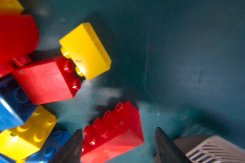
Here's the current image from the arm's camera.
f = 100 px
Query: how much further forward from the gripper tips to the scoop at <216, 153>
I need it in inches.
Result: 0.3 in.
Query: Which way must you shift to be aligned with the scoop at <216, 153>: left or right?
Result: Right.
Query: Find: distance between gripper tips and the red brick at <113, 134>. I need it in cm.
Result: 1.1 cm.
